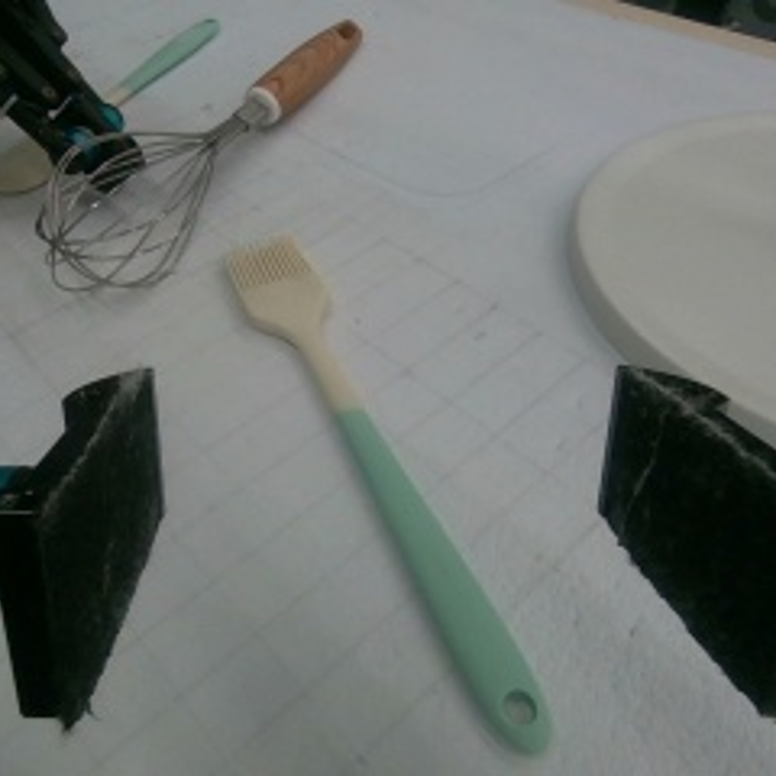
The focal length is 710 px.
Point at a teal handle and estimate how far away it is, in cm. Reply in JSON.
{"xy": [493, 667], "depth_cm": 16.6}
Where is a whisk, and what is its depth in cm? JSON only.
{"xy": [118, 215], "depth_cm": 31.9}
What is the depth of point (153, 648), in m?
0.182
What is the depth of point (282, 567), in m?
0.195
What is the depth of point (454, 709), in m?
0.166
